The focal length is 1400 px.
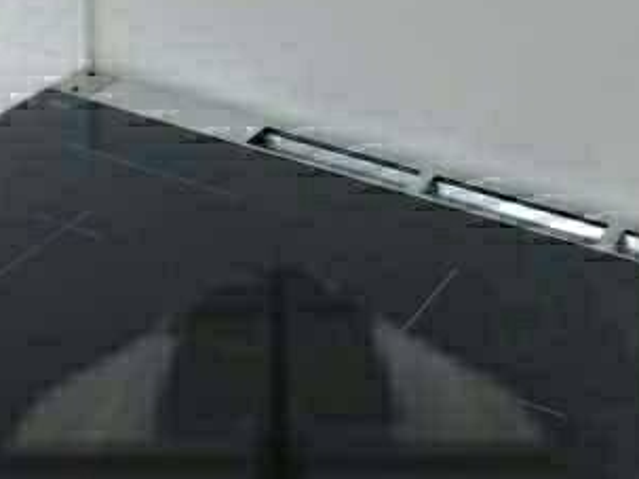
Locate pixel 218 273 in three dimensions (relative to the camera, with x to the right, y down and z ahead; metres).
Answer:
(-0.062, 0.021, 0.865)

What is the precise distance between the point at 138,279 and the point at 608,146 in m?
0.333

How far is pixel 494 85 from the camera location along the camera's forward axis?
97.0cm

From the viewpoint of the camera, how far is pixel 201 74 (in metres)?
1.066

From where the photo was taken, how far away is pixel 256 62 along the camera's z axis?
40.98 inches

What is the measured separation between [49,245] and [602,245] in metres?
0.361

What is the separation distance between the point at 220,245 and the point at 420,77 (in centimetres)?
20.3

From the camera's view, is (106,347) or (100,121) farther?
(100,121)

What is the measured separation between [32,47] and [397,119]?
30.9 centimetres

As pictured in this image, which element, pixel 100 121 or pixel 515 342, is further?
pixel 100 121

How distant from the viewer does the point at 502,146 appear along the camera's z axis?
98.7 centimetres

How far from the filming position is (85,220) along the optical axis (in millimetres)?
910

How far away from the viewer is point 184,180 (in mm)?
964

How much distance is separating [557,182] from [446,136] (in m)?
0.086

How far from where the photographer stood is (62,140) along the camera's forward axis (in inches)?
39.47

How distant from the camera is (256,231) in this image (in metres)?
0.913

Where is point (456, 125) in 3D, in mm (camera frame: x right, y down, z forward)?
(97, -80, 995)

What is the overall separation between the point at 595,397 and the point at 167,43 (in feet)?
1.492

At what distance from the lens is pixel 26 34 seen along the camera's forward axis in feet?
3.660

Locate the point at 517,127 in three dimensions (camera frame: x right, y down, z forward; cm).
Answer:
(13.7, -7.7, 97.6)
